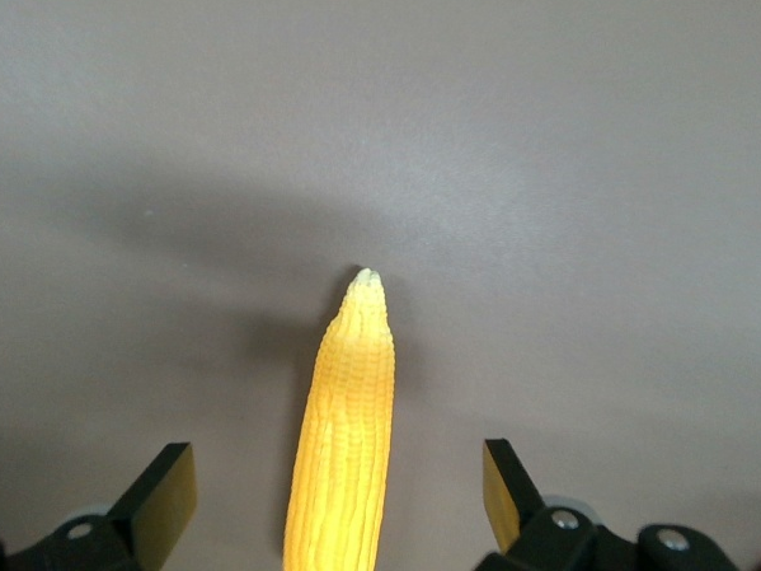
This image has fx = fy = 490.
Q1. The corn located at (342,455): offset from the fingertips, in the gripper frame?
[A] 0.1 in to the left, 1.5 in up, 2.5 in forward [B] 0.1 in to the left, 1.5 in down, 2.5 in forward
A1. B

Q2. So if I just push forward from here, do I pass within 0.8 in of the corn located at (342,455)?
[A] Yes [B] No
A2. B

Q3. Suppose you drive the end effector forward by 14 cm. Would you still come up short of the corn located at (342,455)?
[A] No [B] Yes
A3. A

